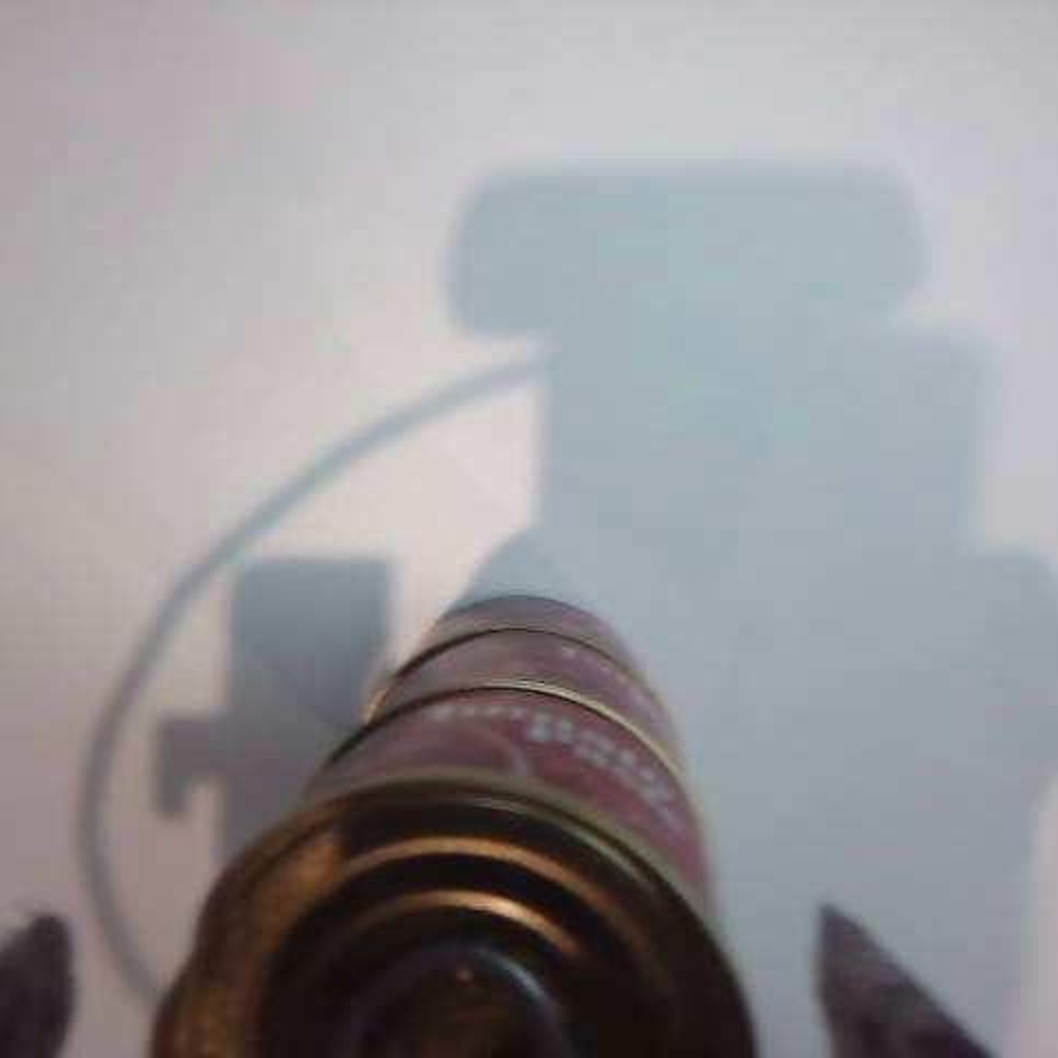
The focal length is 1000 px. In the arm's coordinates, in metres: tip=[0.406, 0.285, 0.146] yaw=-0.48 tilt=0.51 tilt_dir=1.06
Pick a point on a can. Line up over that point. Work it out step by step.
Can: at (486, 882)
Where the gripper would land: (445, 916)
Gap right in the image ≈ 0.003 m
Gap up in the image ≈ 0.006 m
Image right, in the arm's axes = (cos(yaw), sin(yaw)) = (cos(-0.48), sin(-0.48)) = (0.887, -0.462)
Image up, in the arm's axes = (-sin(yaw), cos(yaw)) = (0.462, 0.887)
Move = gap right × image right + gap up × image up = 0.003 × (0.887, -0.462) + 0.006 × (0.462, 0.887) = (0.005, 0.004) m
New position = tip + move = (0.406, 0.285) + (0.005, 0.004) = (0.411, 0.289) m
Length of the move = √(0.005² + 0.004²) = 0.006 m
Lined up to begin with (within 0.02 m)? 0.006 < 0.02, so yes
